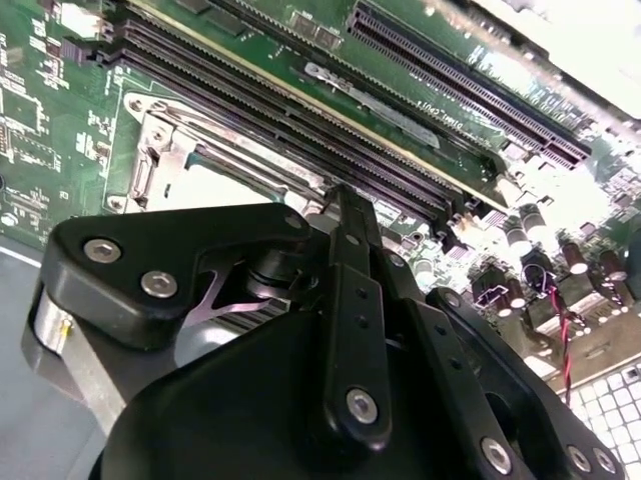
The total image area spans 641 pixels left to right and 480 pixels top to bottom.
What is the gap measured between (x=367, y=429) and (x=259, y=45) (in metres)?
0.104

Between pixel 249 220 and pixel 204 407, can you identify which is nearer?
pixel 204 407

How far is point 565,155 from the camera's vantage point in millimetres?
132

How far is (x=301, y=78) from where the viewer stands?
0.368 ft

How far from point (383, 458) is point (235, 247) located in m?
0.056

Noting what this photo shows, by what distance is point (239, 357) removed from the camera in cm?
7.2

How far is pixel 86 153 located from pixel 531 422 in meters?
0.190

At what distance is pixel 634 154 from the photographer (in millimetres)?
137

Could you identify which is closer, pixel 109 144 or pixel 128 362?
pixel 128 362

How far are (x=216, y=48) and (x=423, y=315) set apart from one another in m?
0.086

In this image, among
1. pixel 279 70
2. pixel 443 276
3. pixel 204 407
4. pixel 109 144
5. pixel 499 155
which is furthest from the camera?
pixel 443 276

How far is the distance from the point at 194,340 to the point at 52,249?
0.189 meters

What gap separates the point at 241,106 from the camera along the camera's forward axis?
0.478ft

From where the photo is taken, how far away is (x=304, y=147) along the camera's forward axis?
15.1 cm

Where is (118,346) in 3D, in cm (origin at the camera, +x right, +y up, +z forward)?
(-3.6, -2.0, 7.1)

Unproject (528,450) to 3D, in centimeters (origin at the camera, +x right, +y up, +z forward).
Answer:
(4.7, -4.8, 8.7)

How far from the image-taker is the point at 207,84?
0.144 meters

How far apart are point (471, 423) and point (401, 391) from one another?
0.016 m

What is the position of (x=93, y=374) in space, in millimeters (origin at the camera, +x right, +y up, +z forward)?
(-40, -24, 69)

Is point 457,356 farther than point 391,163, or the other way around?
point 391,163

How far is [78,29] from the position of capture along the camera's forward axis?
121mm

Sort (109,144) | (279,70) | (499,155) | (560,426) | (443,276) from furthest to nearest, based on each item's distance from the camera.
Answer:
(443,276) > (109,144) > (499,155) > (279,70) > (560,426)

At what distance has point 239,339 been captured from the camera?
7.7 centimetres
